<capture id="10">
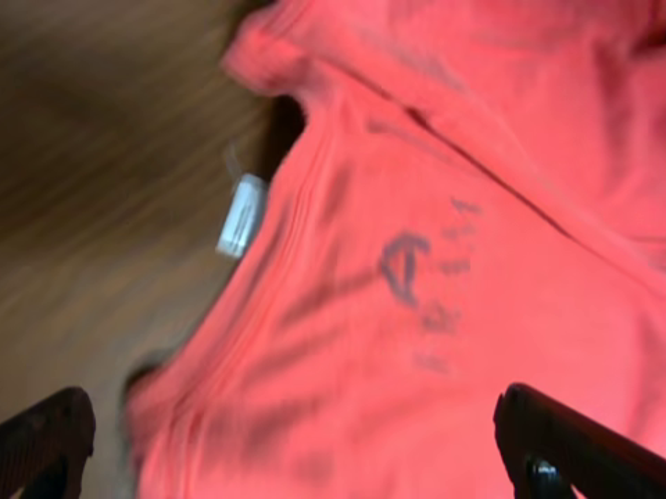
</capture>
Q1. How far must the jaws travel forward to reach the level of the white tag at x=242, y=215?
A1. ~118 mm

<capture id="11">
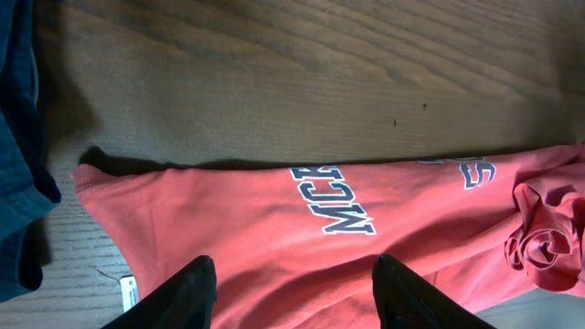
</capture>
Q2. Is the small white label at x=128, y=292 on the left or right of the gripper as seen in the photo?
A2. left

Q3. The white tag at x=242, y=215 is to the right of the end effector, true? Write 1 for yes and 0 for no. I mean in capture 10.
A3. 0

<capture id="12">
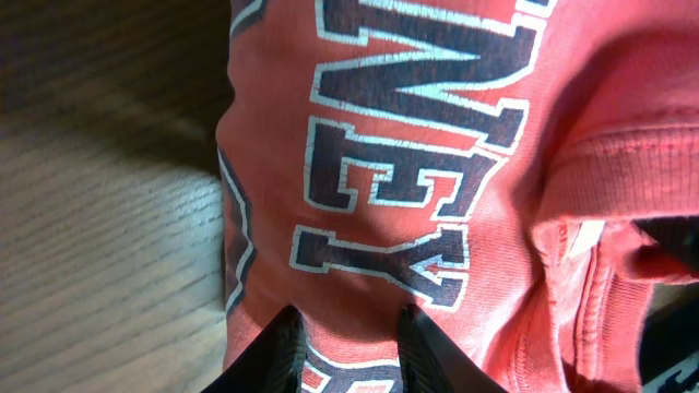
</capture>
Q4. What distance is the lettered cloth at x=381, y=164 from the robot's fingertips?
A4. ~46 mm

